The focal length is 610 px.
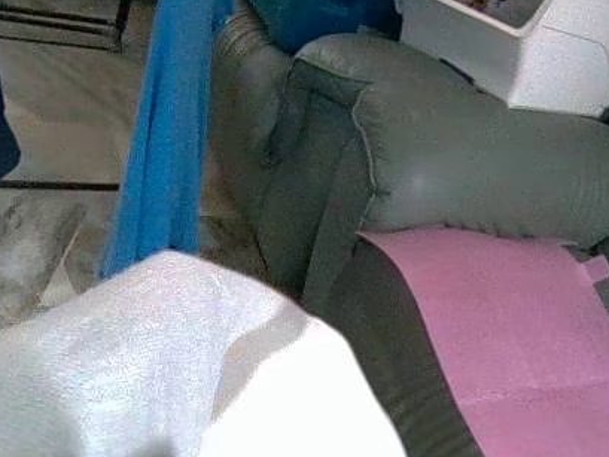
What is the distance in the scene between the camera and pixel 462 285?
2.452 feet

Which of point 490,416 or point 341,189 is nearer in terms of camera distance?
point 490,416

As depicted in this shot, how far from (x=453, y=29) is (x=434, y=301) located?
1.655 feet

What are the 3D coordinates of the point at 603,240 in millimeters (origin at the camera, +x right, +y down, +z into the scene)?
(528, 20, 1014)

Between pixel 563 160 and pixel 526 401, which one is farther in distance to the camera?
pixel 563 160

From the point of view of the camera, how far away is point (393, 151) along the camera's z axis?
822 mm

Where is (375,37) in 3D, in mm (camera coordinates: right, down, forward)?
(133, -347, 1113)

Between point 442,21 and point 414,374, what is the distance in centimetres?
59.8

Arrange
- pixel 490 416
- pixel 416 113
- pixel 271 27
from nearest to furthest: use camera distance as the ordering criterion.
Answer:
1. pixel 490 416
2. pixel 416 113
3. pixel 271 27

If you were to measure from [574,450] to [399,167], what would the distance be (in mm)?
413

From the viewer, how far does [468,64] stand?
3.242ft

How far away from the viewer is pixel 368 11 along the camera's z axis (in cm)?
110.4

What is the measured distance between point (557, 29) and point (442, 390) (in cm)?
57.2

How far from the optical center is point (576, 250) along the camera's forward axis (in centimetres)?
93.2

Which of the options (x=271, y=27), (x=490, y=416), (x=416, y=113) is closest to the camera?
(x=490, y=416)

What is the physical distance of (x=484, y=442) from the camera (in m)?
0.620

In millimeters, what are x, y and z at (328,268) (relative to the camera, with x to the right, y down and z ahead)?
(40, 66, 971)

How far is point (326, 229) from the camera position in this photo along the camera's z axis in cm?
98.7

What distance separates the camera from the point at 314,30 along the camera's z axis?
1.106 metres

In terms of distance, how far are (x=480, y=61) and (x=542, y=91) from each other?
115mm

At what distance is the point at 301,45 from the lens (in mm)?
1122

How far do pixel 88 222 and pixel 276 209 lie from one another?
0.397 m

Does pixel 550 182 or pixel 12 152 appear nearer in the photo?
pixel 12 152
